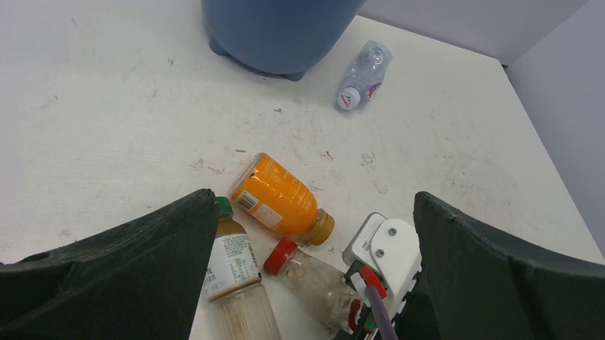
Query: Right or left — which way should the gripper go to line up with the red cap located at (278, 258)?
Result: left
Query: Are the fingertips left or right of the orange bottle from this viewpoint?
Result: right
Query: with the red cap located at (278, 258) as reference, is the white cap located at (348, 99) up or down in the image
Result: up
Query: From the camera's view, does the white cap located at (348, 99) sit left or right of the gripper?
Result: right
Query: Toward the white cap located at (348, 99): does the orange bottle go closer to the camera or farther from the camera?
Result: farther
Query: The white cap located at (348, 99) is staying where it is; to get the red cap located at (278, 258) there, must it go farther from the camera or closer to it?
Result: farther
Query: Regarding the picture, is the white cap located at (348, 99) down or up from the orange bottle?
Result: up
